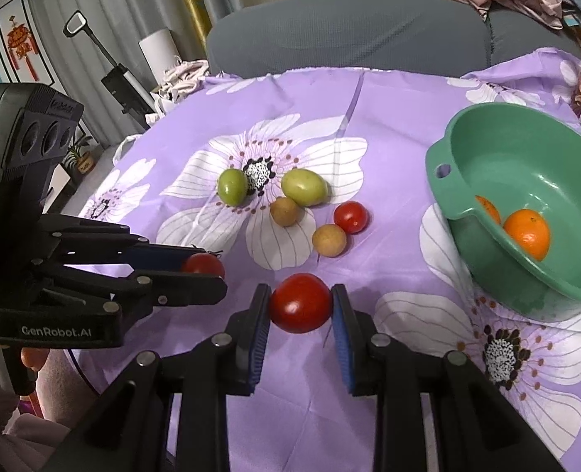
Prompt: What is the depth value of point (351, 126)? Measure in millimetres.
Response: 272 mm

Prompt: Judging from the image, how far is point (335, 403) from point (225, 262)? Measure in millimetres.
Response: 154 mm

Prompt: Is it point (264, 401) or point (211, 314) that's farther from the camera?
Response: point (211, 314)

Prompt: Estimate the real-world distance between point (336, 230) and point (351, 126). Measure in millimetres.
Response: 150 mm

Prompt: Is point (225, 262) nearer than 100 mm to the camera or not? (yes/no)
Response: no

